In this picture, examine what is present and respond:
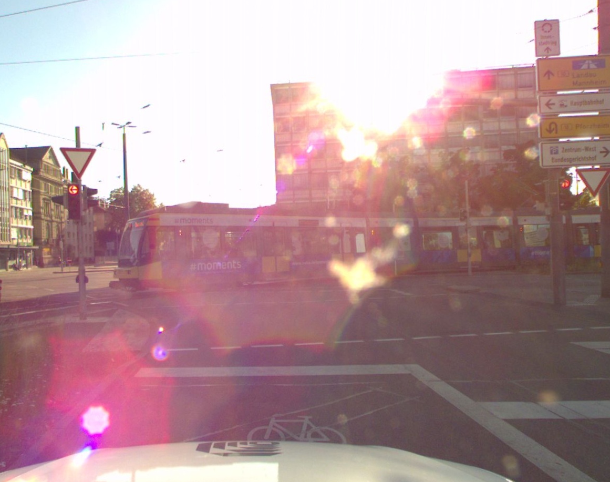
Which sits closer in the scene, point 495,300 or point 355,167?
point 495,300

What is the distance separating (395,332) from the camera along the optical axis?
377 inches

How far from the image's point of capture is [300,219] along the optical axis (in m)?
22.9

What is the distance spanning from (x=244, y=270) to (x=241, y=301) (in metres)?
5.24

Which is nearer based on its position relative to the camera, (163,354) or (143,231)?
(163,354)

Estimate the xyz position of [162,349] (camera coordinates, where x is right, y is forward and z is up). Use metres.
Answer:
(-2.26, 7.71, -1.68)

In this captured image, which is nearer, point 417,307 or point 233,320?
point 233,320

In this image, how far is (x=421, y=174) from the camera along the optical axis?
5608 centimetres

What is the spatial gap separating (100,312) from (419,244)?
18.9m

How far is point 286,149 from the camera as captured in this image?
55.7 m

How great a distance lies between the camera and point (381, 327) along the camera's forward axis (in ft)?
33.9

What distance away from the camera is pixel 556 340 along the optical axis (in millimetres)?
8771

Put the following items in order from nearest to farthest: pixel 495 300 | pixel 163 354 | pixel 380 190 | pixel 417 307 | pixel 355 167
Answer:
pixel 163 354, pixel 417 307, pixel 495 300, pixel 380 190, pixel 355 167

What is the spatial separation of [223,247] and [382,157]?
38628 millimetres

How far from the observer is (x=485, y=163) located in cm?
5642

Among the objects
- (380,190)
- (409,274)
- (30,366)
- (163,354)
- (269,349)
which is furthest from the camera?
(380,190)

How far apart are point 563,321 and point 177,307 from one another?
9.15 metres

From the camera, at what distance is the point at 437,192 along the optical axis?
163 ft

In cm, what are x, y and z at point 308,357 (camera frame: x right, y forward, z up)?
(0, 742, -166)

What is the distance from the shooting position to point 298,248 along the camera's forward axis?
22.8 meters

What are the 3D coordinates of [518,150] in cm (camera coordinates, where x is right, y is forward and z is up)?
(1888, 4966, 804)

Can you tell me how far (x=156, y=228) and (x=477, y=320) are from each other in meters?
13.5

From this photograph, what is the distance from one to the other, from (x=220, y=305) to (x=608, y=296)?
10895mm
